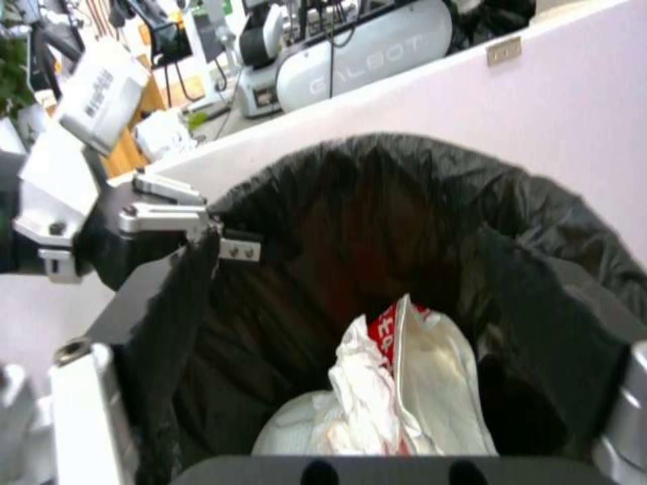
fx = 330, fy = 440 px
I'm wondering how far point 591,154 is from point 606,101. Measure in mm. 59 millimetres
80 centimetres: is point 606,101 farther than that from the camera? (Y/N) N
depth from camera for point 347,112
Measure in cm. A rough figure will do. Close to 43 centimetres.
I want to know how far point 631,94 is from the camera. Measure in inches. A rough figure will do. Depth: 18 inches.
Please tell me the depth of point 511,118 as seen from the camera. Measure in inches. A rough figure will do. Maybe 18 inches.
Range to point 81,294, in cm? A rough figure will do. It's roughly 47 centimetres from the lens.
